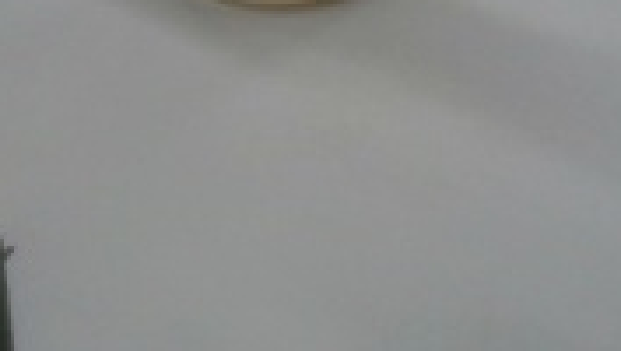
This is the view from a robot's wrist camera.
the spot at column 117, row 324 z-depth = 20.2 centimeters
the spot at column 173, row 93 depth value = 28.6 centimeters
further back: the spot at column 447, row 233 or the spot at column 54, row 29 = the spot at column 54, row 29
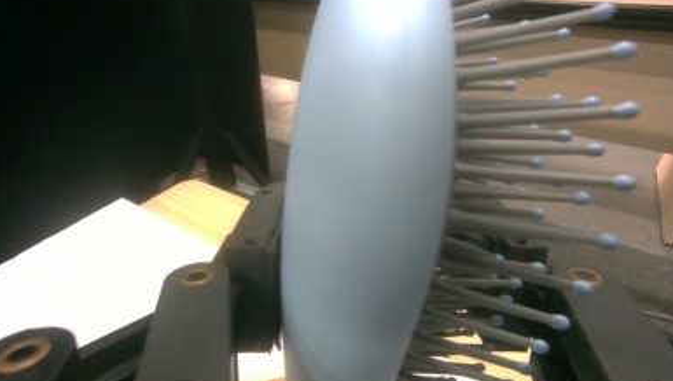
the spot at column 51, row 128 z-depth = 106.3 centimeters
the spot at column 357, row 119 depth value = 5.7 centimeters
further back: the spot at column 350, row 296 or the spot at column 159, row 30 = the spot at column 159, row 30
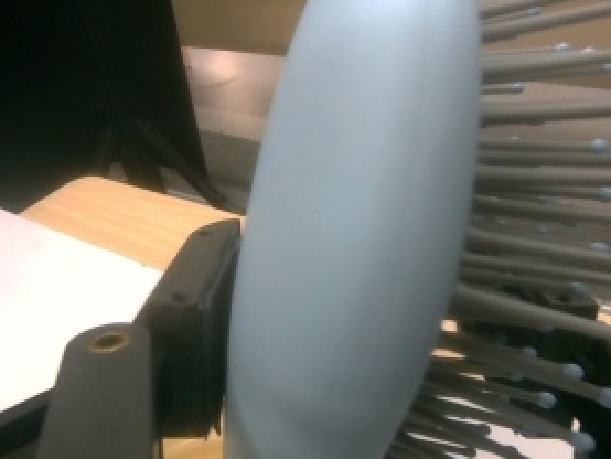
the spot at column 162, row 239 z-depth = 40.9 centimeters
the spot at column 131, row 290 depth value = 34.0 centimeters
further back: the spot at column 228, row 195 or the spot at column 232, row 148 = the spot at column 232, row 148
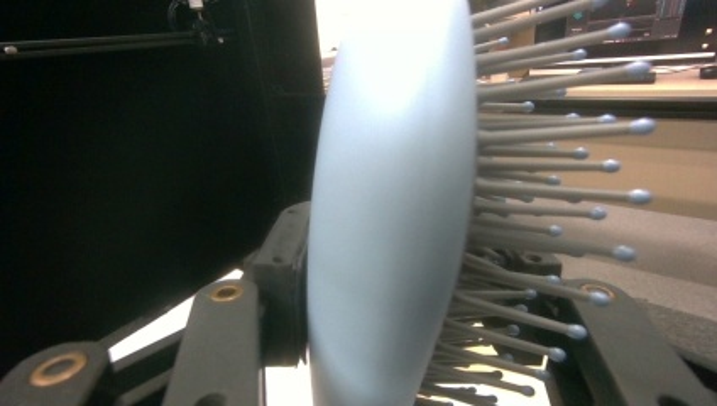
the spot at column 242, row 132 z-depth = 144.6 centimeters
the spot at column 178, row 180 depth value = 128.9 centimeters
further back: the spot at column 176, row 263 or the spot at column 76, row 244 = the spot at column 176, row 263
